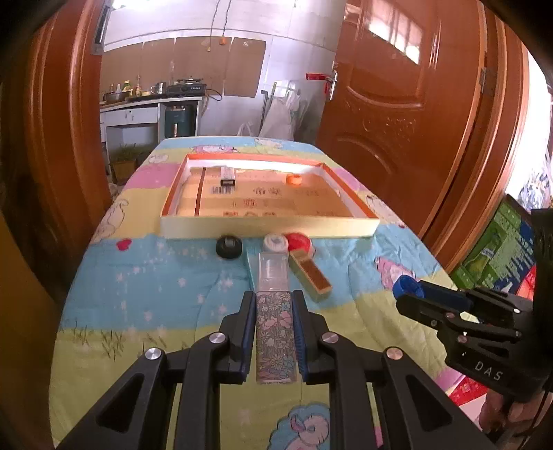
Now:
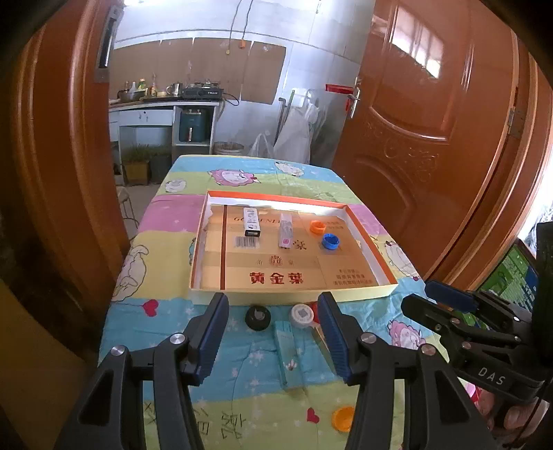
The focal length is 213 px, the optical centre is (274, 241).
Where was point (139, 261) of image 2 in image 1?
[118, 210]
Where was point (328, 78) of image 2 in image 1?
[308, 68]
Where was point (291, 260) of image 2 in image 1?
[265, 203]
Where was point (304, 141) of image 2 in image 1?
[287, 128]
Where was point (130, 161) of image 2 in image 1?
[118, 160]
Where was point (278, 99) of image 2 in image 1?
[261, 91]
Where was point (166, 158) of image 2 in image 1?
hidden
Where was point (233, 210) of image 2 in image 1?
[211, 171]
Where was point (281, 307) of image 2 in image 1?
[253, 239]
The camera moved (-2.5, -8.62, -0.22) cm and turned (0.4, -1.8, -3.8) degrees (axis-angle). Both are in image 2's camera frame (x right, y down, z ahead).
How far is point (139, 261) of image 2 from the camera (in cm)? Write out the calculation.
Same point in image 1: (118, 210)
Lens distortion: too large to triangulate
Estimated depth ≈ 26.0 cm
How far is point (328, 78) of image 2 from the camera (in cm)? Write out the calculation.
Same point in image 1: (308, 68)
Lens distortion: too large to triangulate
Estimated depth ≈ 167.8 cm
